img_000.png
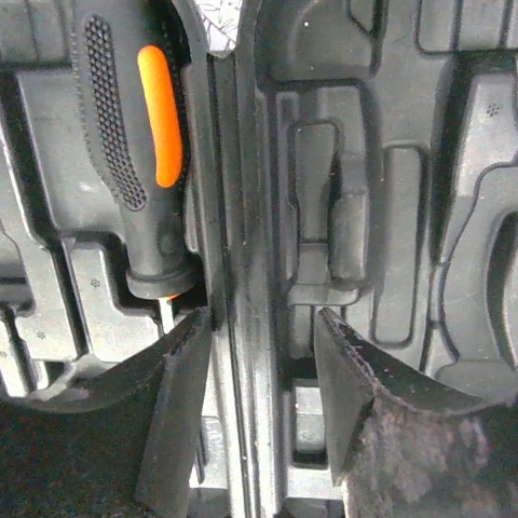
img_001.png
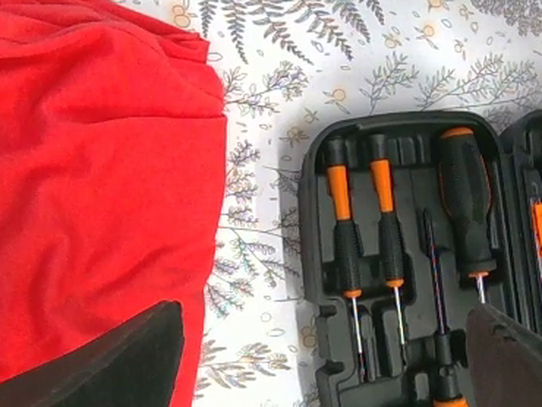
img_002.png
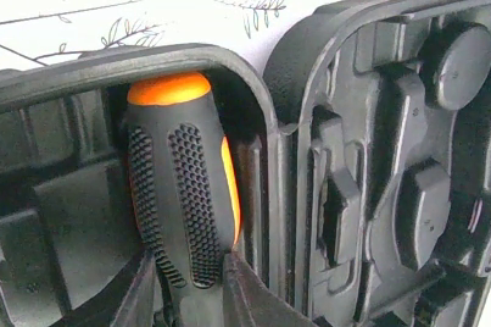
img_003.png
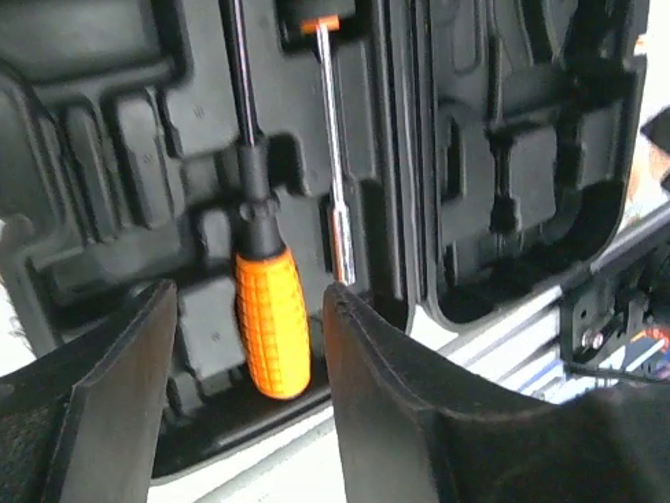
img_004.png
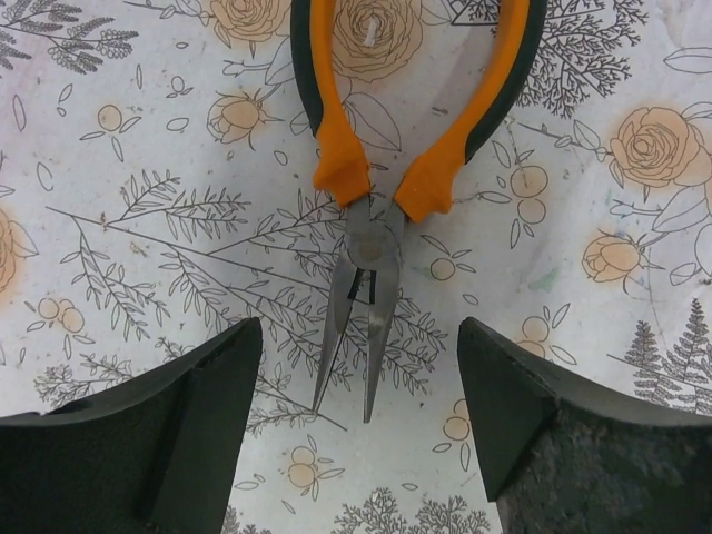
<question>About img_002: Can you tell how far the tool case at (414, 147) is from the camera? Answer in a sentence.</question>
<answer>As far as I can tell, the tool case at (414, 147) is 200 millimetres from the camera.</answer>
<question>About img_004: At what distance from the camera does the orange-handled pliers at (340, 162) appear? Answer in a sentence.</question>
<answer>The z-distance from the camera to the orange-handled pliers at (340, 162) is 133 millimetres.</answer>
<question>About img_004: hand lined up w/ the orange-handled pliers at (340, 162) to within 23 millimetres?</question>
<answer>nope</answer>
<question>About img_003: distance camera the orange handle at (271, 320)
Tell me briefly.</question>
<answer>The orange handle at (271, 320) sits 198 millimetres from the camera.</answer>
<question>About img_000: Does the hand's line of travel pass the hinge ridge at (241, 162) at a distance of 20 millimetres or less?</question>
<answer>nope</answer>
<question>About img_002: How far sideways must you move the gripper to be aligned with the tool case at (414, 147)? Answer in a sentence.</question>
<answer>The left/right displacement of the tool case at (414, 147) relative to the tool tip is 96 millimetres right.</answer>
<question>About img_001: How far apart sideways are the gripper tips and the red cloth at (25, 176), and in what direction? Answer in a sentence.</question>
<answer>In the left-right direction, the red cloth at (25, 176) is displaced from the claw by 139 millimetres left.</answer>
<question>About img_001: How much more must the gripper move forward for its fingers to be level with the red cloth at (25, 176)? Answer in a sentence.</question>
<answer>Measured along the approach axis, the fingertips are short of the red cloth at (25, 176) by 110 millimetres.</answer>
